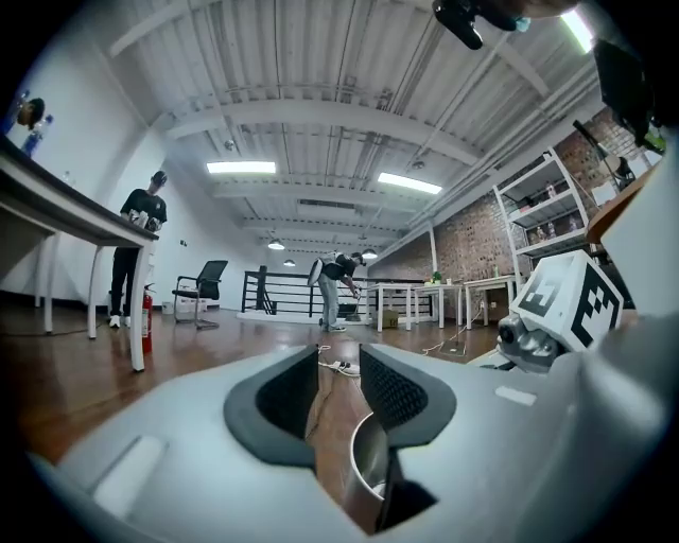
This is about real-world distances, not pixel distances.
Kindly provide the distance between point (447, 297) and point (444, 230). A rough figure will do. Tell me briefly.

roughly 1.6 metres

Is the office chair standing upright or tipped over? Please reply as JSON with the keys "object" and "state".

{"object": "office chair", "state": "upright"}

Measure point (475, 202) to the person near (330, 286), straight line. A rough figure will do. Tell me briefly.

roughly 3.3 metres

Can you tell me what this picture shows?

A wide fisheye view past a gripper's dark jaws shows a bright room with a wooden floor, white tables, a metal shelving unit by a brick wall, and two people in dark tops.

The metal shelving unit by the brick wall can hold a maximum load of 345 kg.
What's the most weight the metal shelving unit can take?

The metal shelving unit can take up to 345 kg.

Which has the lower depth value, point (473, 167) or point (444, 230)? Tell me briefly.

Pretty sure it's point (473, 167).

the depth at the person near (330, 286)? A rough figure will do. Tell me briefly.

I'd say 2.5 metres.

